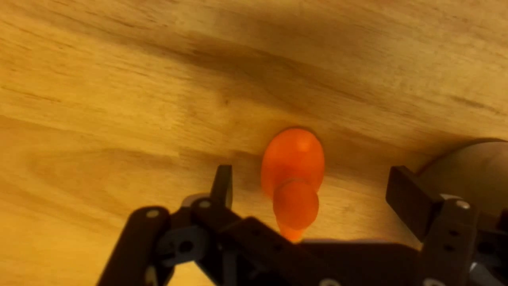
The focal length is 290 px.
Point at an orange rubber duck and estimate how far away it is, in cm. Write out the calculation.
Location: (293, 158)
Edges: (261, 179), (318, 188)
Size in the image = sqrt((318 - 261)^2 + (188 - 179)^2) = 58 px
True size: about 3.3 cm
Depth = focal length * true size / size in the image = 290 * 3.3 / 58 = 16.5 cm
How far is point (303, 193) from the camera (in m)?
0.15
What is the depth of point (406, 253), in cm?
9.1
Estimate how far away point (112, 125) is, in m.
0.17
